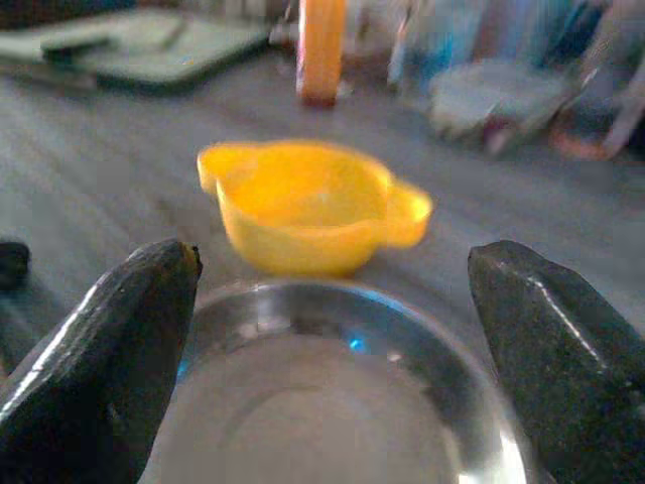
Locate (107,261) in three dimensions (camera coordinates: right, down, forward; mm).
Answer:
(-115, 15, 215)

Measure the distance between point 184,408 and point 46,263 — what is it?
12.2 cm

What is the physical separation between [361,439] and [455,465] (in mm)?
33

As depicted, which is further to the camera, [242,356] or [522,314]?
[242,356]

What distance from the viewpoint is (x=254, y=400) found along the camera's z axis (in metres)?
0.15

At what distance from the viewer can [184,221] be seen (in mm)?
246

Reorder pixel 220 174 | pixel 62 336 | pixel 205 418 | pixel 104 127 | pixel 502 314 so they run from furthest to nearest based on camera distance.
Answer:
pixel 104 127, pixel 220 174, pixel 205 418, pixel 502 314, pixel 62 336

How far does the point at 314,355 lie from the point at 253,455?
47 mm

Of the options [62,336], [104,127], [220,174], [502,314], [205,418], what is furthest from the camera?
[104,127]

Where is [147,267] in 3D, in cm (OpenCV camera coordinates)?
(-3.3, 0.7, 7.7)

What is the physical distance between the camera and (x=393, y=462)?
141 millimetres

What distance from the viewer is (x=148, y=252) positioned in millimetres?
82

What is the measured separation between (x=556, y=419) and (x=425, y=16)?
513 mm

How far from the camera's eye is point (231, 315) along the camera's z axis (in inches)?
6.85

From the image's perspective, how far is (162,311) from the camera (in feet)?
0.25

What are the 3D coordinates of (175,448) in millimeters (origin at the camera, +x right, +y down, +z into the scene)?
(-50, 74, 138)

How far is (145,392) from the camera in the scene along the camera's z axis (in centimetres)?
6.8

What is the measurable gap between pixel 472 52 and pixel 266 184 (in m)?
0.33

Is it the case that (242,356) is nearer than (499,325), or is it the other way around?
(499,325)

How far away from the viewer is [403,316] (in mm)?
172

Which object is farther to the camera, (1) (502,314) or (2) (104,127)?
(2) (104,127)

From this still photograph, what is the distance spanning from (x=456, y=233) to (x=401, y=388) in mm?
121

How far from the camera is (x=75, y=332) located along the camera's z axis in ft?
0.20
